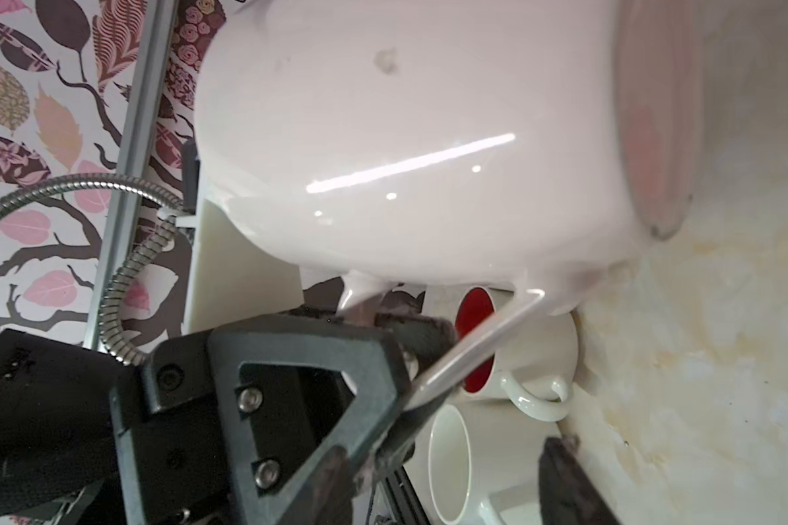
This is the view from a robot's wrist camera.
What is the Euclidean distance from the gripper fingertips to the black plastic case at (22,364)? Measure in cm. Just the number. 18.3
